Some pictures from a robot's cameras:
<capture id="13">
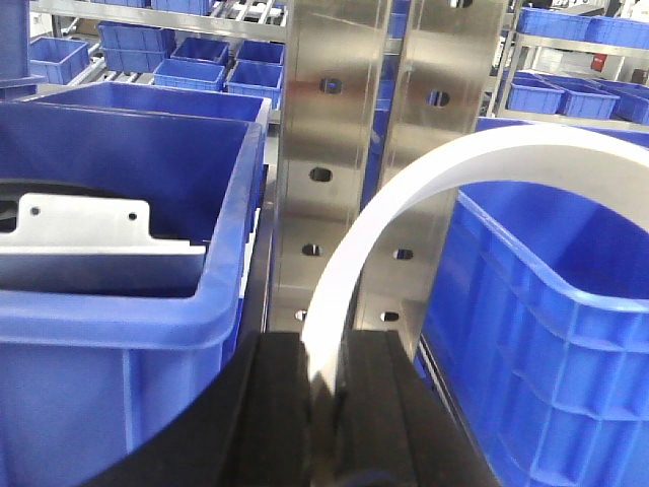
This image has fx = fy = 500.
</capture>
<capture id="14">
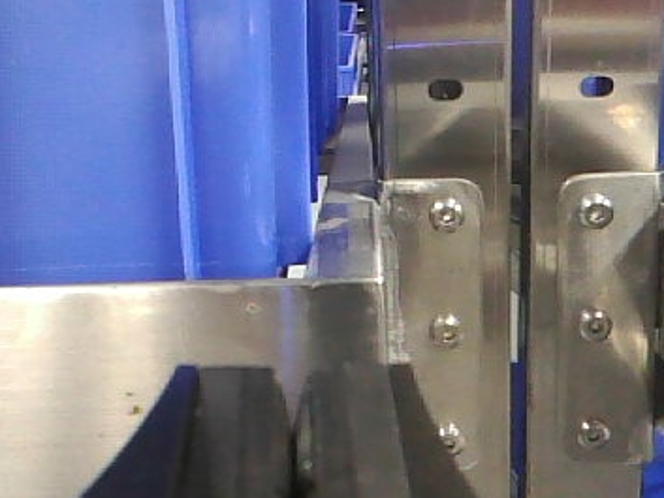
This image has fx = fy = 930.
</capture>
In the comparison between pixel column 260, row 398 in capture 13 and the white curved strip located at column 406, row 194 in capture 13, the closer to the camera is pixel column 260, row 398 in capture 13.
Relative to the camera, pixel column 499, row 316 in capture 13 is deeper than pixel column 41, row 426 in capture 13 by 4.7 in.
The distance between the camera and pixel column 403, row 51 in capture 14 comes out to 13.8 in.
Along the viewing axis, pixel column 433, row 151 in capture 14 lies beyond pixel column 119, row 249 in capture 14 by 3.6 in.
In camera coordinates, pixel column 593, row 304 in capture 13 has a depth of 10.6 in.
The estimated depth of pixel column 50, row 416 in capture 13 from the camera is 9.3 in.
